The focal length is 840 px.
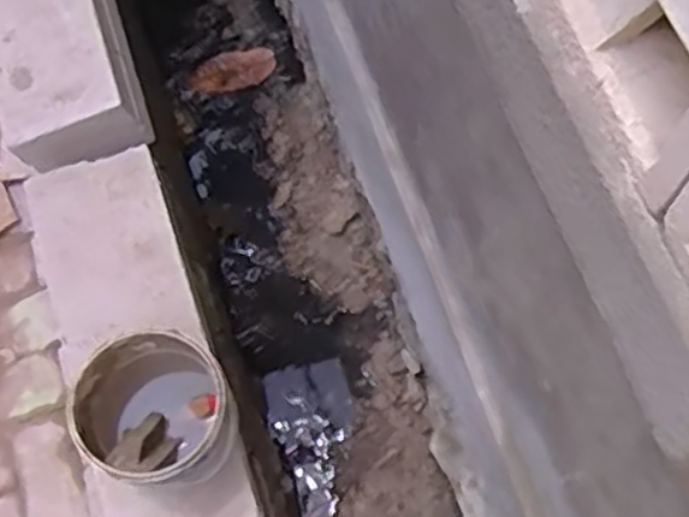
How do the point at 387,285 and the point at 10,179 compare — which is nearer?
the point at 10,179

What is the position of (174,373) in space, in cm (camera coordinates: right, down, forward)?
(-23.0, 15.6, 113.8)

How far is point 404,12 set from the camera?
940 millimetres

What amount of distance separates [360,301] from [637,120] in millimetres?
1233

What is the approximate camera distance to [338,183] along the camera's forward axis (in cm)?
175.4

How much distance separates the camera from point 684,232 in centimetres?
43.2

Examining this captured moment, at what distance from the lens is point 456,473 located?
125.7 cm

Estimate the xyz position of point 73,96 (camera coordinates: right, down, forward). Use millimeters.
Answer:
(-415, -248, 1288)

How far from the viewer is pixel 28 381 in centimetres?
132.2

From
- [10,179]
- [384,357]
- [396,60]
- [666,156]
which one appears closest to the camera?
[666,156]

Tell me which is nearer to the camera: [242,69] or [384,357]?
[384,357]

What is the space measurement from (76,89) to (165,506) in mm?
639

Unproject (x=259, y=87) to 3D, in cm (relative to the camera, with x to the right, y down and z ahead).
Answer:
(-18.6, -37.4, 183.2)

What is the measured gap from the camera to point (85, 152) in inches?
53.28

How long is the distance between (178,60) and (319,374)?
31.16 inches

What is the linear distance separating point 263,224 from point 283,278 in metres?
0.121

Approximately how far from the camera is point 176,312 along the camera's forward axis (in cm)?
124.1

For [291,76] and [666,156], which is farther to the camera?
[291,76]

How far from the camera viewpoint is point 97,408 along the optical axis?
110.9 cm

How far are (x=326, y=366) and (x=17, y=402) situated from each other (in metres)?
0.580

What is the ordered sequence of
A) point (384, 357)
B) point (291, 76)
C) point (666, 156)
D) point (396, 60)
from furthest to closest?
1. point (291, 76)
2. point (384, 357)
3. point (396, 60)
4. point (666, 156)

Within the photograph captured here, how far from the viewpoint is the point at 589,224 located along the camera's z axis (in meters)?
0.531

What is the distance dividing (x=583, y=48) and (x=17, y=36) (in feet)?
3.453
